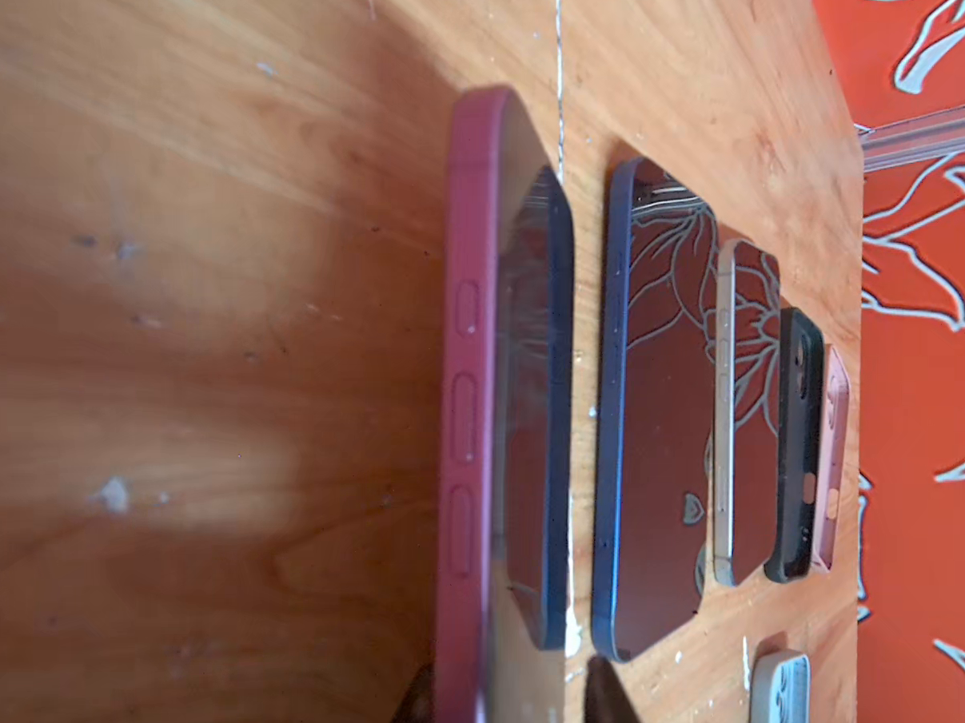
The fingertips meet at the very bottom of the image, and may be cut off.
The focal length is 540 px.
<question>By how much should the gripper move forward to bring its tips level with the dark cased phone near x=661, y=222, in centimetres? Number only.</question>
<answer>11.8</answer>
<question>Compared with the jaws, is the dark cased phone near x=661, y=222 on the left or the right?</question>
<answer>right</answer>
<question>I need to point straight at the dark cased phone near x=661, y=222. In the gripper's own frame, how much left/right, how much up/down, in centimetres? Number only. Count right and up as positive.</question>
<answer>(5.3, 5.2)</answer>
